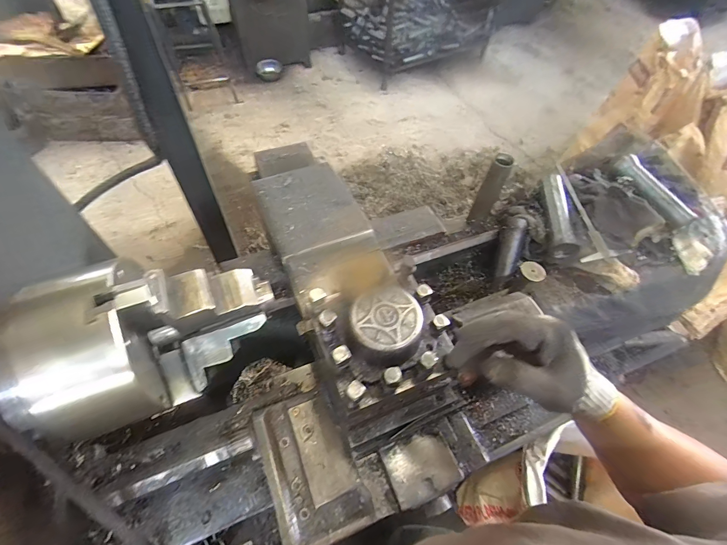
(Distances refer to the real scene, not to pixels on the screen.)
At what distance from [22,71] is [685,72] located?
9.888 ft

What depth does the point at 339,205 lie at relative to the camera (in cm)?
71.8

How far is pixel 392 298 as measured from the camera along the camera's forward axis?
0.419m

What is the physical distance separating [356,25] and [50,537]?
9.324 ft

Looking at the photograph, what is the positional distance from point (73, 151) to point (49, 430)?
7.435ft

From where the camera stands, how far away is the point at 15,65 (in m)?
1.662

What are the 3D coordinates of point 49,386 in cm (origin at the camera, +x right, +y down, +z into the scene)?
(-32.4, 11.7, 36.3)

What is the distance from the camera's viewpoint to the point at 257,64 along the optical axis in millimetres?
2352

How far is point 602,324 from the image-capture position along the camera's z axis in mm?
784

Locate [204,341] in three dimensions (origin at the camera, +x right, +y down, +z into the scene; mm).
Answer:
(-208, 90, 460)

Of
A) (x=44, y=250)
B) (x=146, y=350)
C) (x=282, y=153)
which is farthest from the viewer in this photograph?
(x=282, y=153)

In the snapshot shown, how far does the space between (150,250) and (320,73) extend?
1.722 metres

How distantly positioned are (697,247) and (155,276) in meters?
0.945

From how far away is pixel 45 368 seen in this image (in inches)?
14.32

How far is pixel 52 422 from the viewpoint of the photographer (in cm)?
36.6

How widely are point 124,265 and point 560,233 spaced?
76.3 cm

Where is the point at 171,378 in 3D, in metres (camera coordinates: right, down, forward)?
(-0.255, 0.140, 0.465)

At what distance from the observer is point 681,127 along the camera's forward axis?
152.9 cm

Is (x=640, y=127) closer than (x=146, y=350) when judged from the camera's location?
No

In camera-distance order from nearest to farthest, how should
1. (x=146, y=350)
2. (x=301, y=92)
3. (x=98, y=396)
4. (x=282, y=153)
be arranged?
(x=98, y=396) → (x=146, y=350) → (x=282, y=153) → (x=301, y=92)

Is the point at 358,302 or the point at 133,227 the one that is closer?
the point at 358,302

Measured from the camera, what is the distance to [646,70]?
1637 mm
